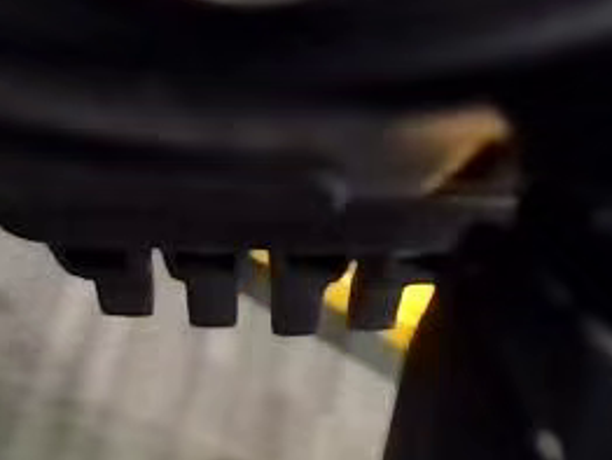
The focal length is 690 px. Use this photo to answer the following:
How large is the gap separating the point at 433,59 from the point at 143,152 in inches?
0.96

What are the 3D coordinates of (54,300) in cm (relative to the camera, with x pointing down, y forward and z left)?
(7.0, 68.4, 25.4)

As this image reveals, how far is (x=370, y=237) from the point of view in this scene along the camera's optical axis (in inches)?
3.07

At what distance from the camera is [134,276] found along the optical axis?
0.393 ft

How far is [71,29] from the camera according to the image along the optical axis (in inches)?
2.03

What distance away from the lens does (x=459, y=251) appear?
60mm

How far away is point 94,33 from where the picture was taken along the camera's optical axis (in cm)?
5.2

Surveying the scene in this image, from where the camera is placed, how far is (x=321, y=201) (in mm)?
69

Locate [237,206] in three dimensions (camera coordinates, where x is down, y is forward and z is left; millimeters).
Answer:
(-2, 71, 7)

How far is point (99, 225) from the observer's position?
78 mm

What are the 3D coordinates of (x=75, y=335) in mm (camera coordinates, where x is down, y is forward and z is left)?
(106, 688, 236)

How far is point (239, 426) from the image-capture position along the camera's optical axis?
2.605 feet

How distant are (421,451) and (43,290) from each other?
0.678 meters

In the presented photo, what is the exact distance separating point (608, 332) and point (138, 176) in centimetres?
4.1

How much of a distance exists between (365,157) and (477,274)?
0.014 meters

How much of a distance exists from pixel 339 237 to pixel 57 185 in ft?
0.100

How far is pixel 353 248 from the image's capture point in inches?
3.27

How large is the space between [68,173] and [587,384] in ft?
0.150
